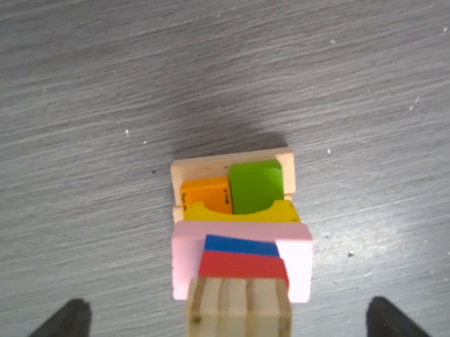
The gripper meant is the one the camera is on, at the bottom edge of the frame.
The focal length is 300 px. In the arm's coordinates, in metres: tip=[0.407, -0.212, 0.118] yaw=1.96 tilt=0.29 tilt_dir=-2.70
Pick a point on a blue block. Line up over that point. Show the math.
Blue block: at (218, 243)
Going straight down, the gripper lands at: (220, 320)
Offset right in the image ≈ -0.001 m
Offset up in the image ≈ 0.012 m
Image right, in the arm's axes = (cos(yaw), sin(yaw)) = (cos(1.96), sin(1.96)) = (-0.379, 0.925)
Image up, in the arm's axes = (-sin(yaw), cos(yaw)) = (-0.925, -0.379)
Move = offset right · image right + offset up · image up = -0.001 · (-0.379, 0.925) + 0.012 · (-0.925, -0.379) = (-0.011, -0.005) m
Target = tip + move = (0.407, -0.212) + (-0.011, -0.005) = (0.396, -0.217) m
Distance to move = √((-0.011)² + (-0.005)²) = 0.012 m
Lined up already (within 0.02 m)? 0.012 < 0.02, so yes
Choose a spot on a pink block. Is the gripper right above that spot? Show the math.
Pink block: at (291, 236)
Going straight down, the gripper lands at: (220, 320)
Offset right in the image ≈ 0.030 m
Offset up in the image ≈ 0.012 m
Image right, in the arm's axes = (cos(yaw), sin(yaw)) = (cos(1.96), sin(1.96)) = (-0.379, 0.925)
Image up, in the arm's axes = (-sin(yaw), cos(yaw)) = (-0.925, -0.379)
Move = offset right · image right + offset up · image up = 0.030 · (-0.379, 0.925) + 0.012 · (-0.925, -0.379) = (-0.022, 0.023) m
Target = tip + move = (0.407, -0.212) + (-0.022, 0.023) = (0.385, -0.189) m
Distance to move = √((-0.022)² + 0.023²) = 0.032 m
Lined up (within 0.02 m)? 0.032 ≥ 0.02, so no
